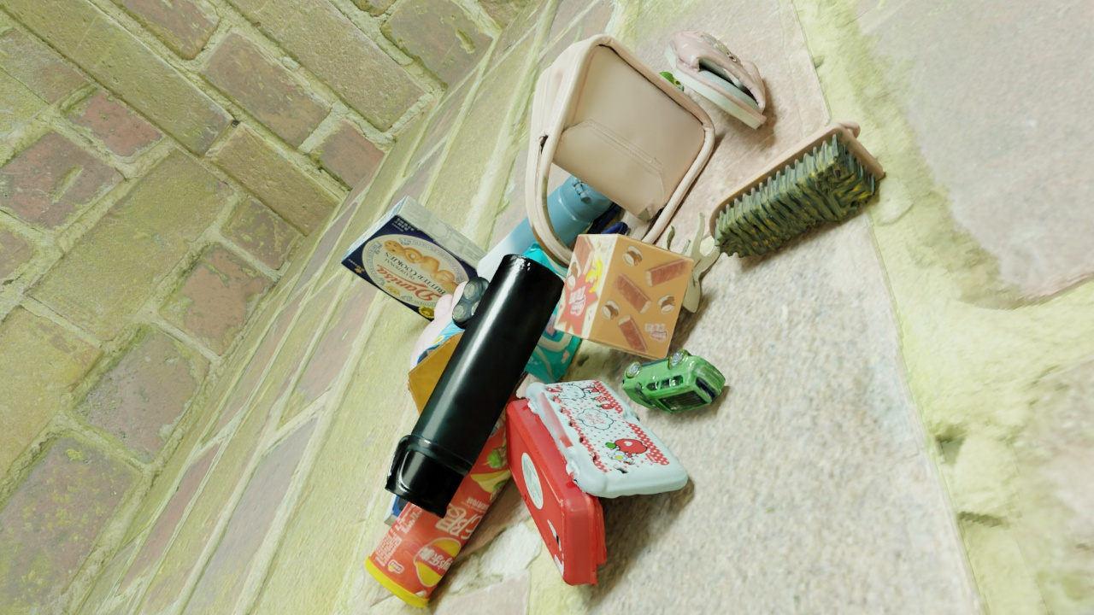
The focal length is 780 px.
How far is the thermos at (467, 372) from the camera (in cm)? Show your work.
Opposite edges: (537, 262), (412, 503)
True span across the line of sight ≈ 25.2 cm
Span in pixels = √((537 - 412)² + (503 - 262)²) = 271 px
Distance = focal length · true span / span in pixels = 780 · 25.2 / 271 = 72.5 cm
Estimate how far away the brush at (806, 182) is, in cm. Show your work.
Opposite edges: (714, 243), (870, 153)
True span across the line of sight ≈ 14.8 cm
Span in pixels = √((870 - 714)² + (243 - 153)²) = 180 px
Distance = focal length · true span / span in pixels = 780 · 14.8 / 180 = 64.1 cm
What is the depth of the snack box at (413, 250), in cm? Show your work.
Opposite edges: (368, 230), (453, 291)
True span across the line of sight ≈ 15.9 cm
Span in pixels = √((453 - 368)² + (291 - 230)²) = 105 px
Distance = focal length · true span / span in pixels = 780 · 15.9 / 105 = 118.1 cm
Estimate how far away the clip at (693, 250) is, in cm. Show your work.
Opposite edges: (669, 226), (696, 311)
True span across the line of sight ≈ 8.1 cm
Span in pixels = √((696 - 669)² + (311 - 226)²) = 89 px
Distance = focal length · true span / span in pixels = 780 · 8.1 / 89 = 71.0 cm
